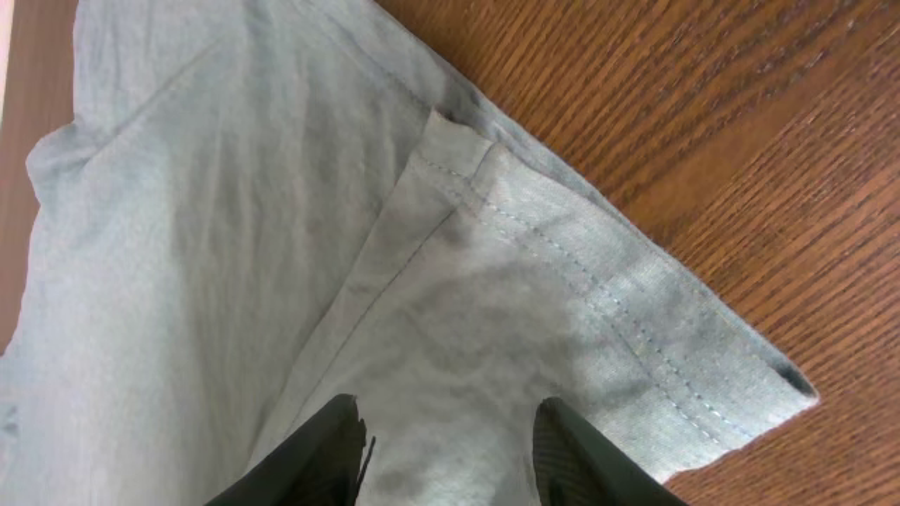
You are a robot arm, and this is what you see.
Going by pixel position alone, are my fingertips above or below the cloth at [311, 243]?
The fingertips appear below the cloth at [311, 243] in the frame.
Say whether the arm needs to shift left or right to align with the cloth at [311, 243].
Left for the cloth at [311, 243].
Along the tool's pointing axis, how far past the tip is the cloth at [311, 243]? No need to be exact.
Around 99 millimeters to go.
